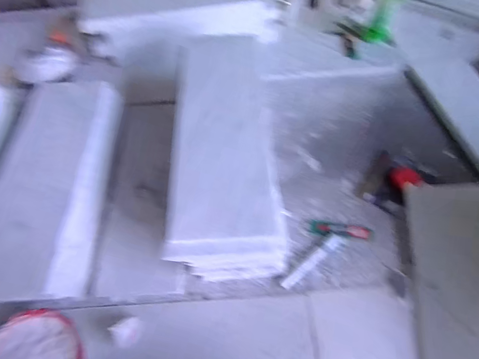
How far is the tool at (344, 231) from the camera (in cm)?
56.4
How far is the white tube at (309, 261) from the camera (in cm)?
53.5
